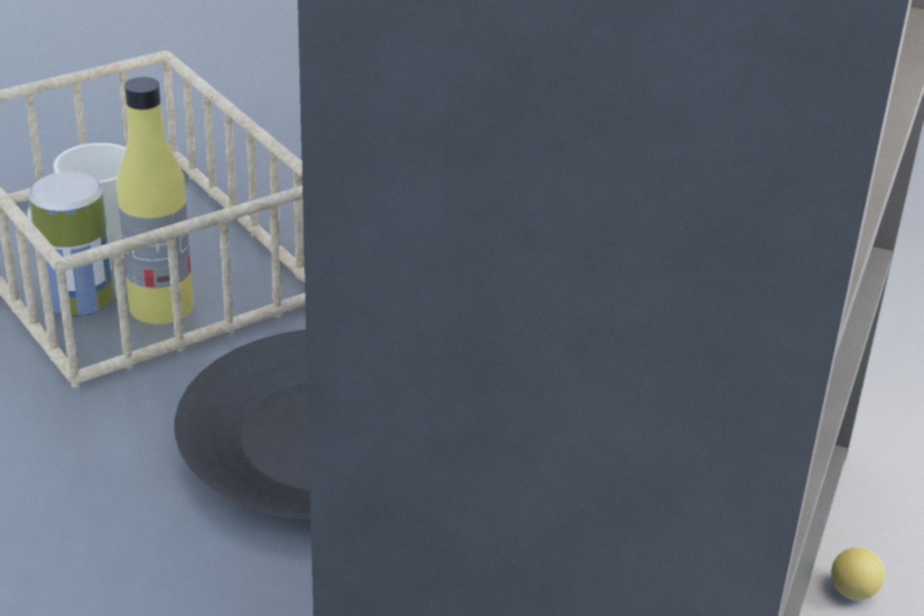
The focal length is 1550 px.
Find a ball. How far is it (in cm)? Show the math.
Location: (858, 574)
Opposite edges: (836, 559), (880, 588)
Size in pixels = sqrt((880 - 836)^2 + (588 - 559)^2) = 53 px
Real size ≈ 3.8 cm
Distance from the camera = focal length * real size / size in pixels = 1550 * 3.8 / 53 = 111.1 cm
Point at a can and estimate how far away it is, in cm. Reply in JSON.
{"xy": [71, 232], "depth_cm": 138.9}
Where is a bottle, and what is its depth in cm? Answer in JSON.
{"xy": [151, 207], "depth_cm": 137.0}
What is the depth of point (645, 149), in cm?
71.4
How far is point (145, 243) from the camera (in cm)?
132.2
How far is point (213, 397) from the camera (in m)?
1.328
